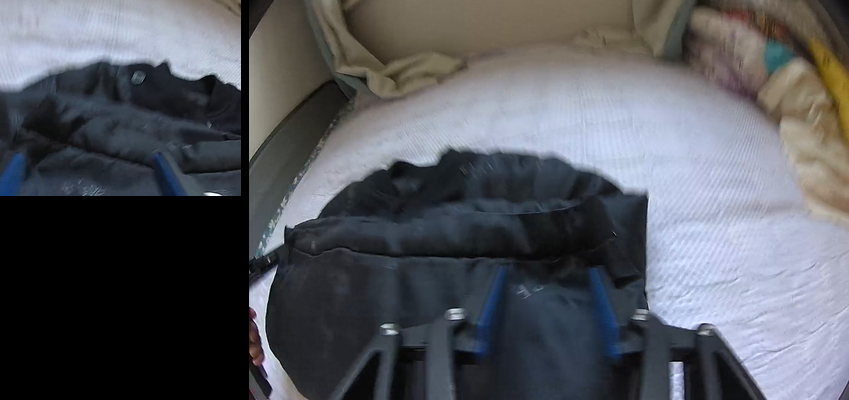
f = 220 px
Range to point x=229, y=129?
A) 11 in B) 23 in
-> A)
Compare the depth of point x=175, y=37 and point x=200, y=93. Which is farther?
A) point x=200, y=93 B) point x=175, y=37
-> B)
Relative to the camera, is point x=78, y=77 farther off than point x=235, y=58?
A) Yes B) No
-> B)
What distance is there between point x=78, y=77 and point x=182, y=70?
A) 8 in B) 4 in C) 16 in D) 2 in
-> A)
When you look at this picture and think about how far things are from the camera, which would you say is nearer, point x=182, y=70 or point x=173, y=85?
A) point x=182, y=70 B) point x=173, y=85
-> B)
